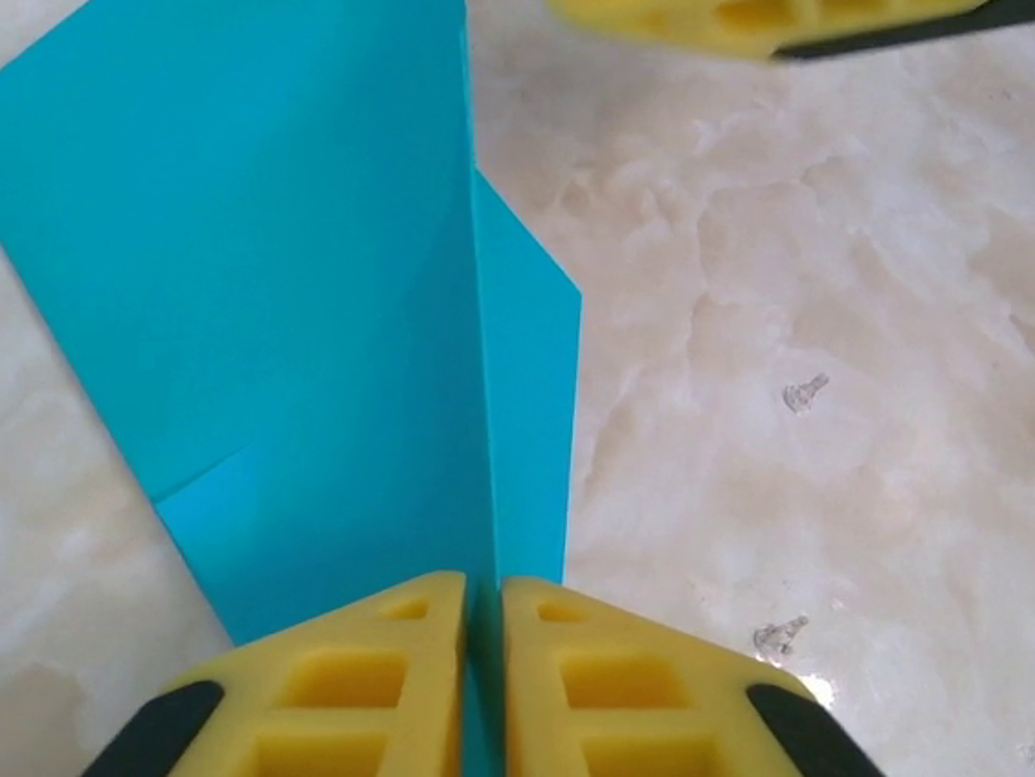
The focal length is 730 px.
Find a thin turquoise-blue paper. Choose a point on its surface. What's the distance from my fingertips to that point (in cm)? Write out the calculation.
Where the fingertips would meet: at (486, 609), depth ≈ 9.4 cm
Thin turquoise-blue paper: at (314, 331), depth ≈ 13.9 cm
Ahead = object depth - fingertip depth = 13.9 - 9.4 = 4.5 cm
Right of the fingertips ≈ -3.3 cm
Down from the fingertips ≈ -3.7 cm
Distance = sqrt(ahead^2 + right^2 + down^2) = sqrt(4.5^2 + (-3.3)^2 + (-3.7)^2) = 6.7 cm
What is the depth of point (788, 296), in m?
0.172
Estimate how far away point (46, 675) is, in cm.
10.7
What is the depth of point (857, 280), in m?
0.180
